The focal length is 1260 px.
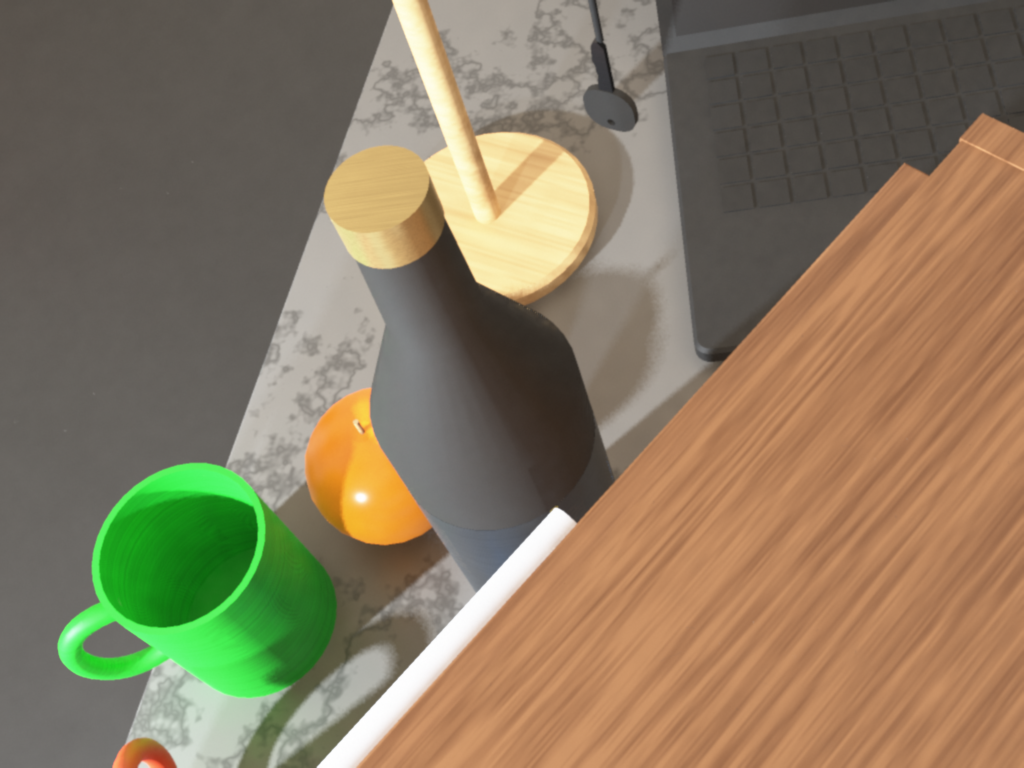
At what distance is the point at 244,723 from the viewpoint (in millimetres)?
599

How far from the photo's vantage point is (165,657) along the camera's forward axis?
0.60 meters

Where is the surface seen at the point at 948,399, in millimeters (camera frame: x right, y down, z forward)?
(94, 3, 272)

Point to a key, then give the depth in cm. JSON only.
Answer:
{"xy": [608, 98], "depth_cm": 55.6}

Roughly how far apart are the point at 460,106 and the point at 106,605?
287mm

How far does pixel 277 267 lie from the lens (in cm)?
161.3

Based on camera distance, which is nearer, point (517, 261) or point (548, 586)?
point (548, 586)

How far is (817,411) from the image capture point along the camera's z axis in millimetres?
277

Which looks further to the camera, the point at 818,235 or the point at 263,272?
the point at 263,272

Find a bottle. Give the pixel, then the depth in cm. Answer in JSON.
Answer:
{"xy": [463, 374], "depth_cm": 39.7}

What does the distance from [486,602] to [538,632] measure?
8.7cm

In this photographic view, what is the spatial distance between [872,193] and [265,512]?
35.1cm

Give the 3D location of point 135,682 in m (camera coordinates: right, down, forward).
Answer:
(-0.408, 0.324, 1.368)

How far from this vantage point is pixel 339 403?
1.976 feet

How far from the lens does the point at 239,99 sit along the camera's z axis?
177.7cm

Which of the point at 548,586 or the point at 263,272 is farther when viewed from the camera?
the point at 263,272

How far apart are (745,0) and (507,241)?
195mm

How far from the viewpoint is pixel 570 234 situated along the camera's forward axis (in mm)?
683

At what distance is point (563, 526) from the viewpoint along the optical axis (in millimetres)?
357
